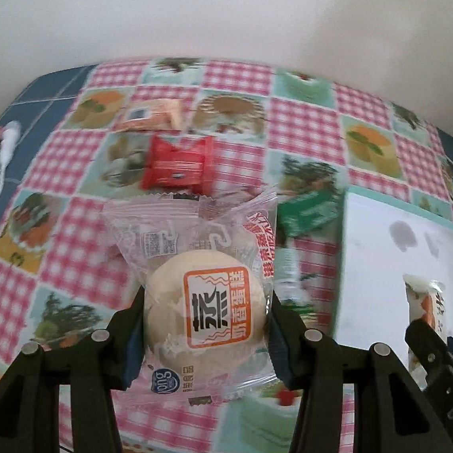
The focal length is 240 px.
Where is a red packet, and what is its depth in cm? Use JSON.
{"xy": [179, 166], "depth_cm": 26.7}
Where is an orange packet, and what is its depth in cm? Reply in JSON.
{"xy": [153, 115], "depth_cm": 31.4}
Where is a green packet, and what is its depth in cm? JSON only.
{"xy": [308, 208], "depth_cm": 24.6}
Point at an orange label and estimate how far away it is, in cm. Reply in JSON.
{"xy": [205, 307], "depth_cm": 8.2}
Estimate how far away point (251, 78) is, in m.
0.373
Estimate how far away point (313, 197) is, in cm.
25.1
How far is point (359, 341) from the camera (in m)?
0.200
